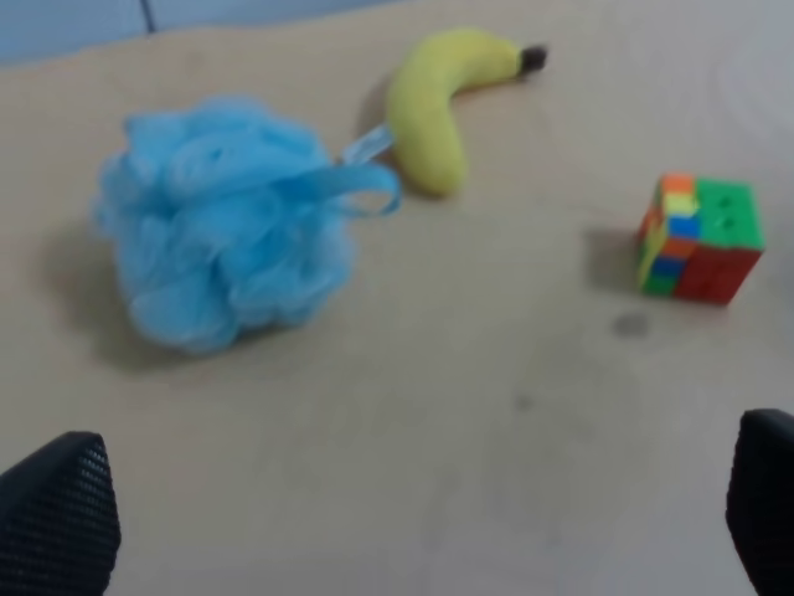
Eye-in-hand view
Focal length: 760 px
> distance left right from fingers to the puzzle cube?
17.3 cm right
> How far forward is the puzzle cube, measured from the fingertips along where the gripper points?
roughly 31.5 cm
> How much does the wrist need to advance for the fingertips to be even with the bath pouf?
roughly 27.2 cm
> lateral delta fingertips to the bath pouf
8.9 cm left
